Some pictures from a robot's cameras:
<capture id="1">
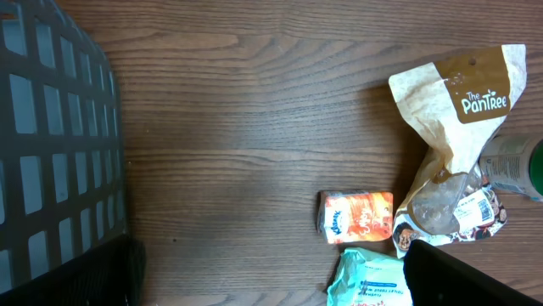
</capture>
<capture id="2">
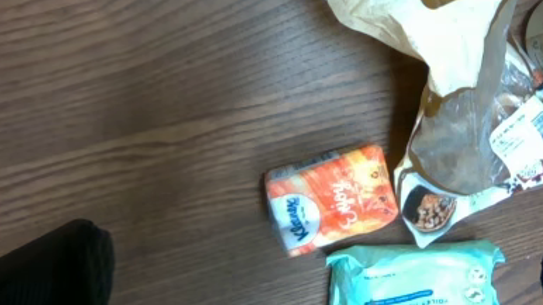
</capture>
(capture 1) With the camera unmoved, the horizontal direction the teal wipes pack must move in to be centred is left.
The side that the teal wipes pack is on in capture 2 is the right.
